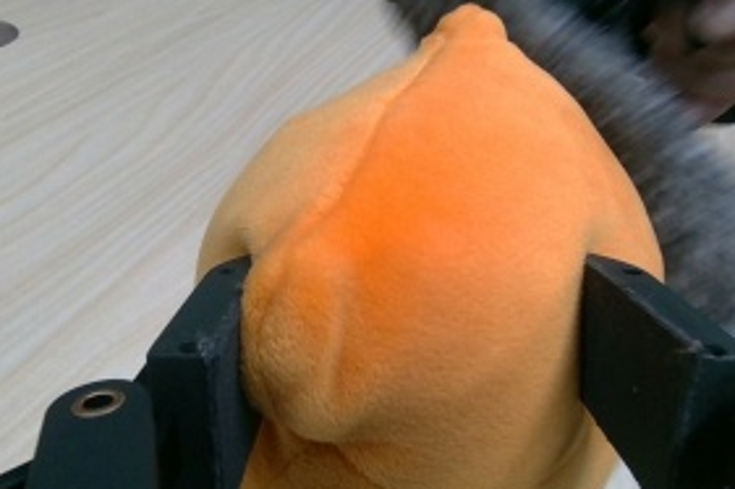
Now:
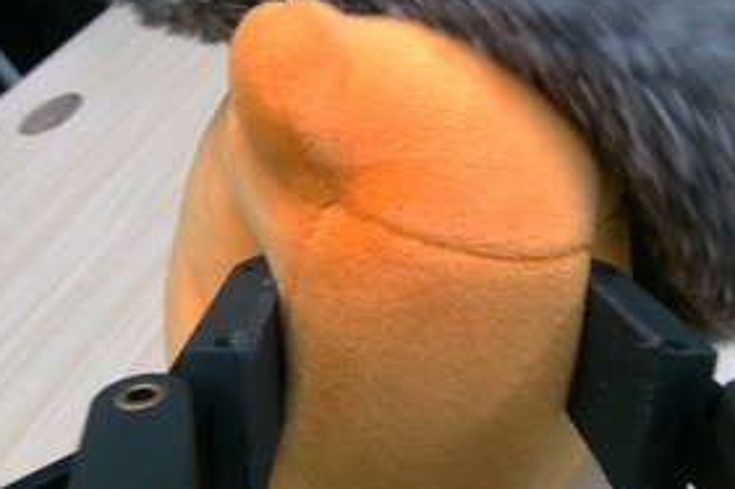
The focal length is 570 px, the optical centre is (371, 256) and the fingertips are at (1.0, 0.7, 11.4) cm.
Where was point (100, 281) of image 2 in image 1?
[26, 230]
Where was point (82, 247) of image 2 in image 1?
[6, 188]
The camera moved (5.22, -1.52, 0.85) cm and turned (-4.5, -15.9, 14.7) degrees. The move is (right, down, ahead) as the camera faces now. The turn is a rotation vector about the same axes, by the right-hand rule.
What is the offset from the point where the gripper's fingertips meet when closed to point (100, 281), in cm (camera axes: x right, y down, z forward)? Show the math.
Match in image 1: (26, 230)
Lens distortion: small
With the camera's turn undone = (26, 230) rotated by (4.5, 15.9, -14.7) degrees = (212, 251)
Shift in x = 212 - 100 = 112 px
Pixels from centre = 212 - 371 = -159 px
Depth = (focal length * move right - pixels from centre * move ahead) / shift = (570 * 5.22 - (-159) * 0.85) / 112 = (2975.4 - (-135.15)) / 112 = 3110.55 / 112 = 27.8 cm
Right of the camera = (x - centre x) * depth / focal length = (100 - 371) * 27.8 / 570 = -13.2 cm
Down from the camera = (y - centre y) * depth / focal length = (281 - 256) * 27.8 / 570 = 1.2 cm
From the fingertips = (right, down, depth) - fingertips = (-13.2, 1.2, 27.8) - (1.0, 0.7, 11.4) = (-14.2, 0.5, 16.4) cm
Would the fingertips close on that exact spot? no
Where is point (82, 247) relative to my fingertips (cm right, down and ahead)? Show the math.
Match in image 1: (6, 188)
Lens distortion: small
With the camera's turn undone = (6, 188) rotated by (4.5, 15.9, -14.7) degrees = (187, 219)
Shift in x = 187 - 82 = 105 px
Pixels from centre = 187 - 371 = -184 px
Depth = (focal length * move right - pixels from centre * move ahead) / shift = (570 * 5.22 - (-184) * 0.85) / 105 = (2975.4 - (-156.4)) / 105 = 3131.8 / 105 = 29.8 cm
Right of the camera = (x - centre x) * depth / focal length = (82 - 371) * 29.8 / 570 = -15.1 cm
Down from the camera = (y - centre y) * depth / focal length = (247 - 256) * 29.8 / 570 = -0.5 cm
From the fingertips = (right, down, depth) - fingertips = (-15.1, -0.5, 29.8) - (1.0, 0.7, 11.4) = (-16.1, -1.2, 18.4) cm
Would the fingertips close on that exact spot? no
